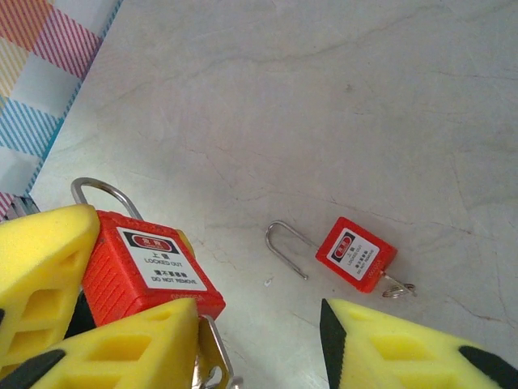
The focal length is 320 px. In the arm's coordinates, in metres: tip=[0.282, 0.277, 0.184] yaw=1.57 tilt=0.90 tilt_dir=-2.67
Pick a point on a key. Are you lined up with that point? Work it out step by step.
Key: at (206, 352)
Spot straight below the gripper: (376, 303)
Gap right in the picture ≈ -0.016 m
Gap up in the picture ≈ -0.010 m
Picture right, in the arm's axes = (cos(yaw), sin(yaw)) = (cos(1.57), sin(1.57)) = (0.001, 1.000)
Picture up, in the arm's axes = (-sin(yaw), cos(yaw)) = (-1.000, 0.001)
Move = gap right × picture right + gap up × picture up = -0.016 × (0.001, 1.000) + (-0.010) × (-1.000, 0.001) = (0.010, -0.016) m
Goal = tip + move = (0.282, 0.277) + (0.010, -0.016) = (0.292, 0.261) m
Distance to move = √(0.010² + (-0.016)²) = 0.019 m
Lined up (within 0.02 m)? 0.019 < 0.02, so yes
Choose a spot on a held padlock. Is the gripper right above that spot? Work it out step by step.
Held padlock: at (150, 268)
Spot straight below the gripper: (376, 303)
Gap right in the picture ≈ -0.031 m
Gap up in the picture ≈ 0.014 m
Picture right, in the arm's axes = (cos(yaw), sin(yaw)) = (cos(1.57), sin(1.57)) = (0.001, 1.000)
Picture up, in the arm's axes = (-sin(yaw), cos(yaw)) = (-1.000, 0.001)
Move = gap right × picture right + gap up × picture up = -0.031 × (0.001, 1.000) + 0.014 × (-1.000, 0.001) = (-0.014, -0.031) m
Goal = tip + move = (0.282, 0.277) + (-0.014, -0.031) = (0.268, 0.246) m
Distance to move = √((-0.014)² + (-0.031)²) = 0.034 m
Lined up (within 0.02 m)? 0.034 ≥ 0.02, so no
